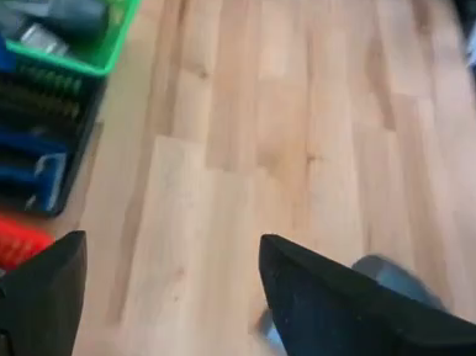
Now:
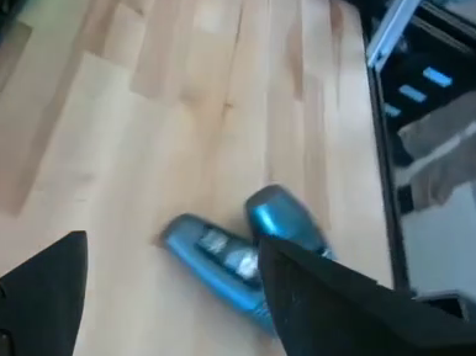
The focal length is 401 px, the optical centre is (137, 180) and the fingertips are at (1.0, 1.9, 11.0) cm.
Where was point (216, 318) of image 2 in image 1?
out of view
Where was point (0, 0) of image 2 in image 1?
[71, 106]
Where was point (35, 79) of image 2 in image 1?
[113, 177]
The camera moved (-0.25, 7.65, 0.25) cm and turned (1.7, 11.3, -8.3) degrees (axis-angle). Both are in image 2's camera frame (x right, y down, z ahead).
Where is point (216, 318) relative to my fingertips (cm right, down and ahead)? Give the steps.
Match in image 1: out of view, so can't triangulate
Depth by eye ≈ 27.4 cm
Right of the camera = (x - centre x) · depth / focal length = (216 - 137) · 27.4 / 401 = 5.4 cm
Down from the camera = (y - centre y) · depth / focal length = (318 - 180) · 27.4 / 401 = 9.4 cm
From the fingertips = (right, down, depth) - fingertips = (5.4, 9.4, 27.4) - (1.0, 1.9, 11.0) = (4.4, 7.5, 16.4) cm
Between the fingers? no
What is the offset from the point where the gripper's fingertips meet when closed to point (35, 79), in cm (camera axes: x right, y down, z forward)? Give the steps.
Match in image 1: (113, 177)
Lens distortion: small
Corrected for the turn = (113, 177) rotated by (-1.7, -11.3, 8.3) degrees = (32, 180)
Disparity in y = 180 - 79 = 101 px
Pixels from centre = 180 - 180 = 0 px
Depth = (focal length · move down - pixels from centre · move ahead) / disparity = (401 · 7.65 - 0 · 0.25) / 101 = (3067.65 - 0) / 101 = 3067.65 / 101 = 30.4 cm
Right of the camera = (x - centre x) · depth / focal length = (35 - 137) · 30.4 / 401 = -7.7 cm
Down from the camera = (y - centre y) · depth / focal length = (79 - 180) · 30.4 / 401 = -7.7 cm
From the fingertips = (right, down, depth) - fingertips = (-7.7, -7.7, 30.4) - (1.0, 1.9, 11.0) = (-8.7, -9.6, 19.4) cm
Between the fingers? no
